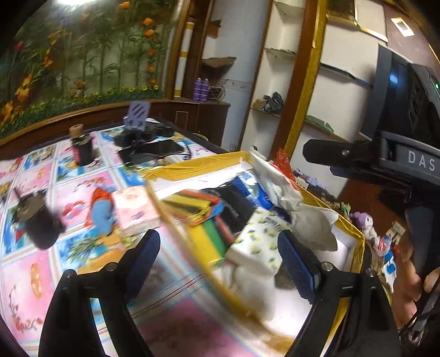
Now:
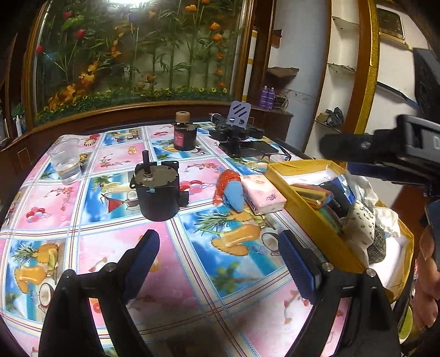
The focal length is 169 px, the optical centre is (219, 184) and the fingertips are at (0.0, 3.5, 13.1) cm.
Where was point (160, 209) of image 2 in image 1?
[43, 238]
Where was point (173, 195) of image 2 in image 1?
[47, 225]
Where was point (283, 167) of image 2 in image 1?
[170, 172]
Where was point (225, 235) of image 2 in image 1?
[90, 262]
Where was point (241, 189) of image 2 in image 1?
[109, 208]
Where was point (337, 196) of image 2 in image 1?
[235, 202]
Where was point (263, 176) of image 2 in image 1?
[141, 187]
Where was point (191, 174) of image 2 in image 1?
[77, 194]
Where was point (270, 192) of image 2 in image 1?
[139, 209]
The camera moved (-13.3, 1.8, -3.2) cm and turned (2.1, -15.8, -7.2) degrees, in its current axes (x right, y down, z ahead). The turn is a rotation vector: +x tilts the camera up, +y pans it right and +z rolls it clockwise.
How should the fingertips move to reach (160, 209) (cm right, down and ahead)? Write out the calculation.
Match in image 1: (43, 238)
Lens distortion: too large to triangulate
Estimated depth ≈ 20.5 cm
Right of the camera ≈ -7.5 cm
Down from the camera ≈ 3.2 cm
Offset = (right, down, depth) - fingertips = (-7.5, 3.2, 20.5) - (0.0, 3.5, 13.1) = (-7.5, -0.3, 7.4) cm
Between the fingers? no
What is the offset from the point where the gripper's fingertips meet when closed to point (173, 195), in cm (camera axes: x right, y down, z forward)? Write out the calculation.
Match in image 1: (47, 225)
Lens distortion: too large to triangulate
Estimated depth ≈ 20.7 cm
Right of the camera = (x - centre x) · depth / focal length = (173 - 219) · 20.7 / 169 = -5.6 cm
Down from the camera = (y - centre y) · depth / focal length = (195 - 184) · 20.7 / 169 = 1.3 cm
Offset = (right, down, depth) - fingertips = (-5.6, 1.3, 20.7) - (0.0, 3.5, 13.1) = (-5.6, -2.2, 7.6) cm
Between the fingers? no
